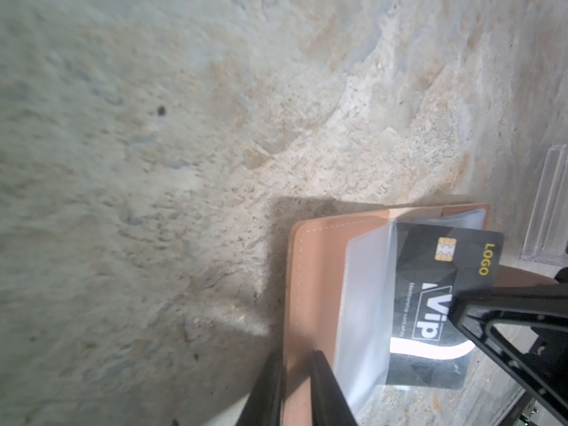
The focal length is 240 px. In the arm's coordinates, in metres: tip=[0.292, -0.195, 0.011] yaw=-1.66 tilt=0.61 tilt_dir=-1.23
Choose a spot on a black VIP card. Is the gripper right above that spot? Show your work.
Black VIP card: at (442, 265)
Going straight down, the gripper lands at: (292, 359)
Gap right in the picture ≈ 0.088 m
Gap up in the picture ≈ 0.021 m
Picture right, in the arm's axes = (cos(yaw), sin(yaw)) = (cos(-1.66), sin(-1.66)) = (-0.089, -0.996)
Picture up, in the arm's axes = (-sin(yaw), cos(yaw)) = (0.996, -0.089)
Move = gap right × picture right + gap up × picture up = 0.088 × (-0.089, -0.996) + 0.021 × (0.996, -0.089) = (0.013, -0.090) m
Target = tip + move = (0.292, -0.195) + (0.013, -0.090) = (0.305, -0.285) m
Distance to move = √(0.013² + (-0.090)²) = 0.091 m
Lined up (within 0.02 m)? 0.091 ≥ 0.02, so no
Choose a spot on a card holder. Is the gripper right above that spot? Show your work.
Card holder: at (317, 265)
Going straight down, the gripper lands at: (292, 359)
Gap right in the picture ≈ 0.012 m
Gap up in the picture ≈ 0.034 m
Picture right, in the arm's axes = (cos(yaw), sin(yaw)) = (cos(-1.66), sin(-1.66)) = (-0.089, -0.996)
Picture up, in the arm's axes = (-sin(yaw), cos(yaw)) = (0.996, -0.089)
Move = gap right × picture right + gap up × picture up = 0.012 × (-0.089, -0.996) + 0.034 × (0.996, -0.089) = (0.033, -0.015) m
Target = tip + move = (0.292, -0.195) + (0.033, -0.015) = (0.325, -0.210) m
Distance to move = √(0.033² + (-0.015)²) = 0.036 m
Lined up (within 0.02 m)? 0.036 ≥ 0.02, so no
